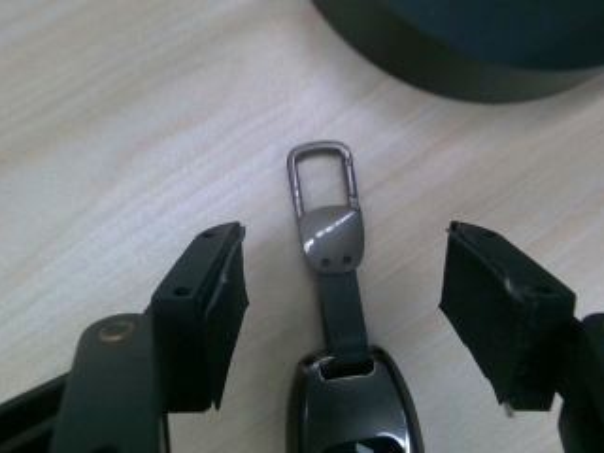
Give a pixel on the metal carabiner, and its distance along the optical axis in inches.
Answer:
321,174, 5.3 inches
